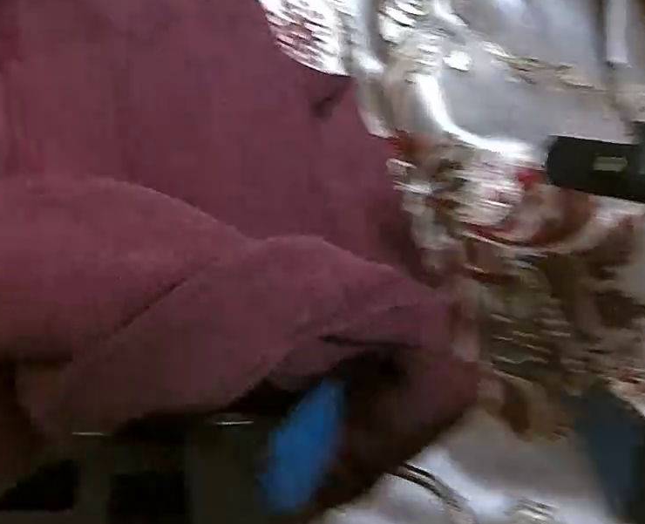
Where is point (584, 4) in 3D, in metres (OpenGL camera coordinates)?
(0.180, 0.184, -0.411)

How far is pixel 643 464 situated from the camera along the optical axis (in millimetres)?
83

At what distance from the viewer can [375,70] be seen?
344mm

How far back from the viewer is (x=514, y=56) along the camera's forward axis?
0.370m

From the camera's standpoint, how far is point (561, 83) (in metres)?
0.375

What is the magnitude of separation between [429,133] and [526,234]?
0.233 feet

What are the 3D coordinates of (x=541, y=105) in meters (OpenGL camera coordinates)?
(0.122, 0.089, -0.347)

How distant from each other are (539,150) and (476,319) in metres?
0.095

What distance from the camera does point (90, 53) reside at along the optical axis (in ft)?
0.857

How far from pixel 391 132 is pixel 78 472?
27.8 centimetres

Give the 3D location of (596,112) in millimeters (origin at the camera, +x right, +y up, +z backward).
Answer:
(166, 92, -367)

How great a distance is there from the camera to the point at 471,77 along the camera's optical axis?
0.337m

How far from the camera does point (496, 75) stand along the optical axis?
1.144 ft

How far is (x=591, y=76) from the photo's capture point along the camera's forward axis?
0.391 metres

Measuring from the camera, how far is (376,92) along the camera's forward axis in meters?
0.343
